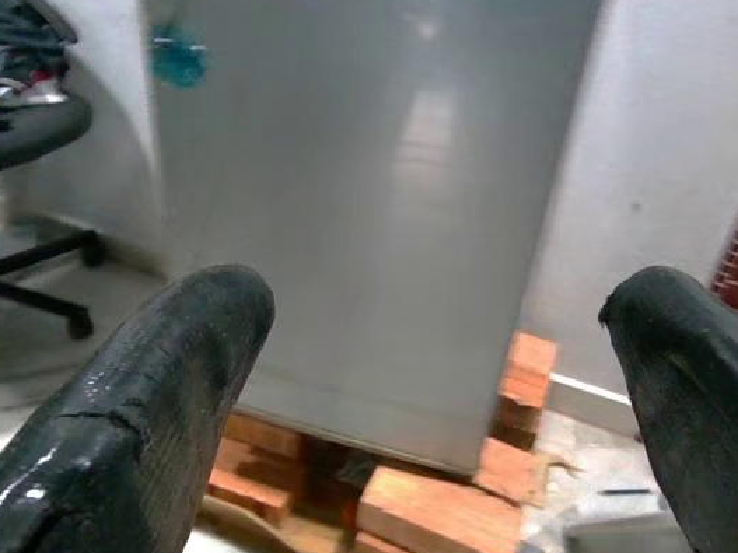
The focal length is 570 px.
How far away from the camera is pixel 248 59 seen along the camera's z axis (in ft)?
1.777

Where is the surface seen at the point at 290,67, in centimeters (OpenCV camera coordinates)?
(-7.4, -19.8, 53.3)

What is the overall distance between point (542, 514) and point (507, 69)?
29.27 inches

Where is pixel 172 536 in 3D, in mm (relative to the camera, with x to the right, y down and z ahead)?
(-25, 33, 73)

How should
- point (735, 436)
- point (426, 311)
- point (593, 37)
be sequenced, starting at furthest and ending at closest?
point (426, 311) → point (593, 37) → point (735, 436)

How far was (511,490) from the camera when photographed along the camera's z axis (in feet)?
2.496

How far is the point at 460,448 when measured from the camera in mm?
734

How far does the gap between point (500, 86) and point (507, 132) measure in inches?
1.65

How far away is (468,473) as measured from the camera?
75.6cm

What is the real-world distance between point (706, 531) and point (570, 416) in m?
1.121

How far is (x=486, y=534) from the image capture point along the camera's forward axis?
71.2cm

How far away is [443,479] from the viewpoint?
769 mm

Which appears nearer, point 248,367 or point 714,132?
point 248,367

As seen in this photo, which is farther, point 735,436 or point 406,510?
point 406,510

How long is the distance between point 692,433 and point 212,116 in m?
0.582

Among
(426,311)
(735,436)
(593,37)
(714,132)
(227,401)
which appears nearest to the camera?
(735,436)

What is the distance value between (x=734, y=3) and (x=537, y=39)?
47.1 centimetres

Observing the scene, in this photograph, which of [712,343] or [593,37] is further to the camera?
[593,37]

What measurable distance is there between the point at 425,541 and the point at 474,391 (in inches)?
8.26

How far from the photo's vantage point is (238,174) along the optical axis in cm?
61.2

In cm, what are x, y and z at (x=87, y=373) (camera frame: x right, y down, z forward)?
(-3.2, 1.1, 6.5)

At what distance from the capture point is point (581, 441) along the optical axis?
3.488 feet

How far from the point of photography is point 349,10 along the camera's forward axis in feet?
1.609
